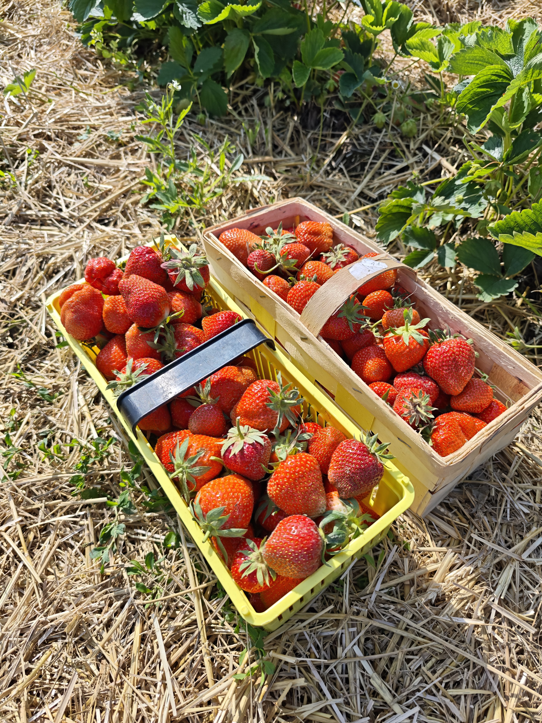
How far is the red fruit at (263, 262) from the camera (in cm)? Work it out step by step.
Edge pixels: (250, 252), (270, 272)
Physical size ≈ 3.5 cm
Apparent size = √((270 - 250)² + (272 - 252)²) = 28 px
Focal length ≈ 480 px
Distance from the camera = focal length · physical size / apparent size = 480 · 3.5 / 28 = 60.0 cm
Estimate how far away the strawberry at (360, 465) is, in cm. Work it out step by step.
Edge pixels: (377, 434), (339, 494)
Physical size ≈ 5.1 cm
Apparent size = √((377 - 339)² + (494 - 434)²) = 71 px
Distance from the camera = focal length · physical size / apparent size = 480 · 5.1 / 71 = 34.5 cm
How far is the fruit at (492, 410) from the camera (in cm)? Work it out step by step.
Edge pixels: (480, 419), (501, 402)
Physical size ≈ 2.8 cm
Apparent size = √((501 - 480)² + (419 - 402)²) = 27 px
Distance from the camera = focal length · physical size / apparent size = 480 · 2.8 / 27 = 49.8 cm
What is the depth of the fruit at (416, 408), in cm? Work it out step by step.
Edge pixels: (393, 408), (432, 408)
Physical size ≈ 3.4 cm
Apparent size = 432 - 393 = 39 px
Distance from the camera = focal length · physical size / apparent size = 480 · 3.4 / 39 = 41.8 cm
